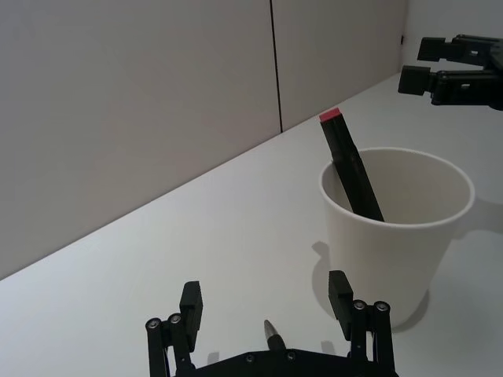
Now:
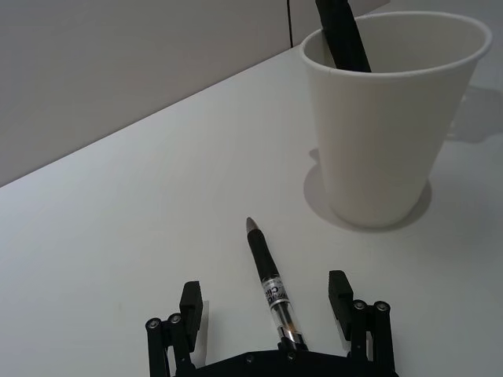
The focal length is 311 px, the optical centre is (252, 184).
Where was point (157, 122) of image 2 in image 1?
[161, 209]
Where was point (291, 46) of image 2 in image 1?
[282, 131]
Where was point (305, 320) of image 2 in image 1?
out of view
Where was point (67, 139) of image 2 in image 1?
[73, 228]
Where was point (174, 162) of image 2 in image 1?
[184, 255]
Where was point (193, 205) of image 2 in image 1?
[208, 303]
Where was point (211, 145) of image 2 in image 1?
[218, 236]
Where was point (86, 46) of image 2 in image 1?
[100, 144]
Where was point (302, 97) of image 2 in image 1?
[298, 186]
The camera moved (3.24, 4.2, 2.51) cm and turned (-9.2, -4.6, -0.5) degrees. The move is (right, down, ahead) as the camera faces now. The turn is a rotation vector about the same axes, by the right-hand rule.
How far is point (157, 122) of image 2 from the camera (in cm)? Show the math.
Same point in image 1: (161, 209)
Lens distortion: small
With the camera's turn undone = (161, 209) rotated by (9.2, 4.6, 0.5) degrees = (188, 158)
Parallax in y = 158 − 122 = 36 px
Pixels from centre = 158 − 184 = -26 px
Depth = (focal length × move down − pixels from centre × move ahead) / parallax = (311 × 4.2 − (-26) × 2.51) / 36 = (1306.2 − (-65.26)) / 36 = 1371.46 / 36 = 38.1 cm
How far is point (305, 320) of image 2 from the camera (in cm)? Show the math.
Same point in image 1: out of view, so can't triangulate
Depth by eye ≈ 17.6 cm
